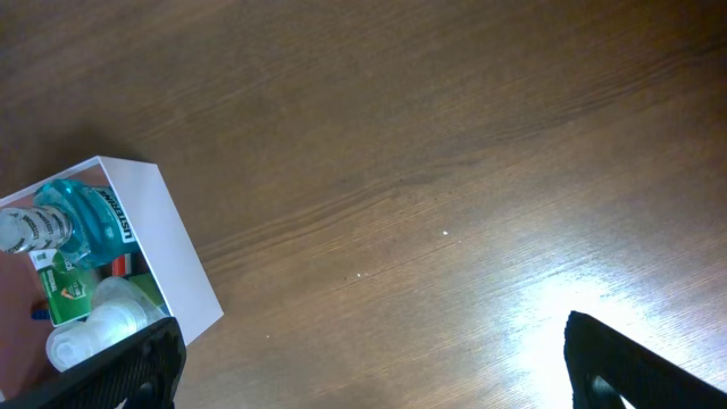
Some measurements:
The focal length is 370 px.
Test item: indicate whether the bottle seen at (74, 223) is located left or right of the gripper. Reply in plain English.
The answer is left.
What distance along the pointing axis separates the jaws from the bottle seen at (74, 223)? Reply in plain English.
179 mm in the pointing direction.
